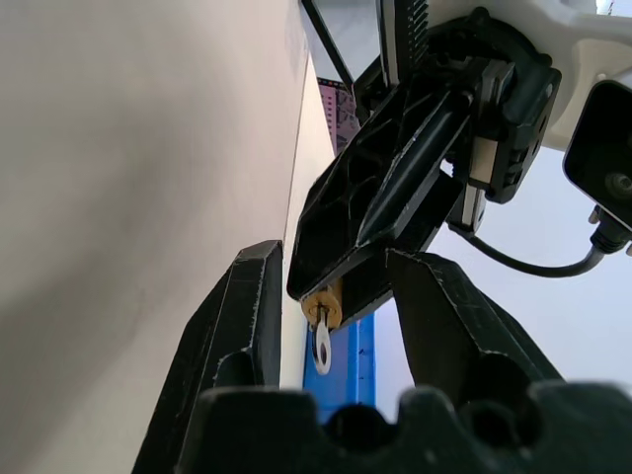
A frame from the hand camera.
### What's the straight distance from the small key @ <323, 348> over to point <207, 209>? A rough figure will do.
Roughly 13 centimetres.

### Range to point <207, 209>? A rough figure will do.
Roughly 21 centimetres.

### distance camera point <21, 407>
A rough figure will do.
Roughly 10 centimetres.

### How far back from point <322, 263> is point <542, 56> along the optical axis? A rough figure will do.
Roughly 2 centimetres.

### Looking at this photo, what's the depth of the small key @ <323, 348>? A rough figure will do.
Roughly 10 centimetres.

